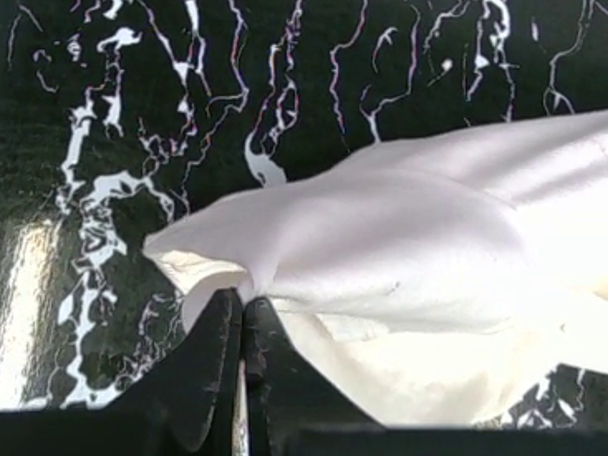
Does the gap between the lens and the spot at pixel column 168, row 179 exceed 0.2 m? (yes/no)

yes

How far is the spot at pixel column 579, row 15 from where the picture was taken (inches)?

15.5 in

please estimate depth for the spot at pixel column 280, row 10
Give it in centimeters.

35.3 cm

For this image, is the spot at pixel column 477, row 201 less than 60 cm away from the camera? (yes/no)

yes

